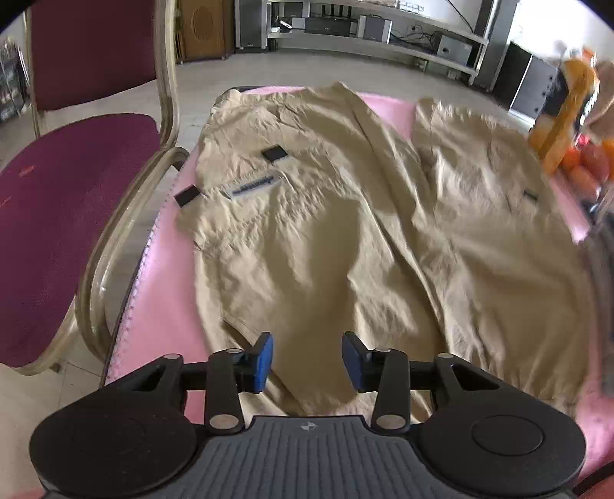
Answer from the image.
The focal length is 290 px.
Please verify whether the lens is less than 40 centimetres from the khaki trousers near (345, 214).
1. Yes
2. No
1.
Please verify whether the lens is less than 8.8 centimetres from the maroon chair near (77, 214).
1. No
2. Yes
1.
Please verify whether the lens is less than 10 centimetres from pixel (98, 216).
1. No
2. Yes
1.
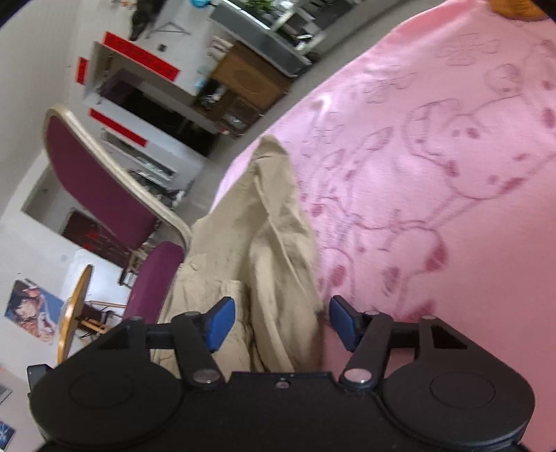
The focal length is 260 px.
Please verify whether the lens is less than 40 centimetres from pixel (76, 182).
1. No
2. Yes
1.
Please verify whether the lens is less than 40 centimetres from the chair near (97, 184).
1. No
2. Yes
1.
Please verify whether the lens is less than 80 centimetres from pixel (138, 45).
1. No
2. Yes
1.
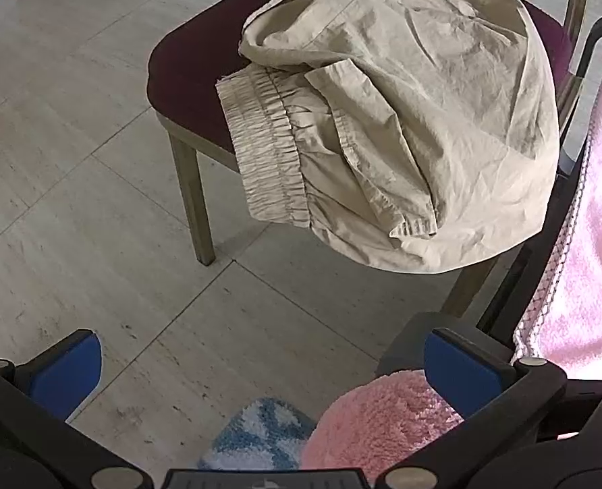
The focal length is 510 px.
Please verify whether the lens is less than 55 centimetres from the elasticated waistband near (264, 148).
1. No
2. Yes
2.
Please verify whether the lens is less than 100 centimetres from pixel (237, 331).
1. Yes
2. No
1.
Please verify whether the lens is less than 100 centimetres from pixel (379, 320).
1. Yes
2. No
1.
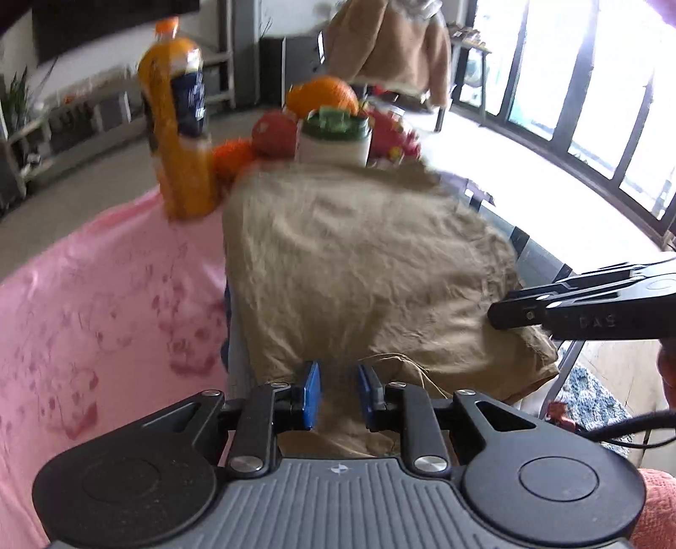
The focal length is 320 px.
Please verify whether the lens is less than 8 centimetres from the crumpled tan garment near (359, 262).
1. No
2. Yes
1.
Please verify whether the lens is less than 16 centimetres from the green lid near (334, 135).
1. No
2. Yes
1.
Please verify whether the lens is less than 40 centimetres from the pink cloth near (106, 304).
1. Yes
2. No
1.
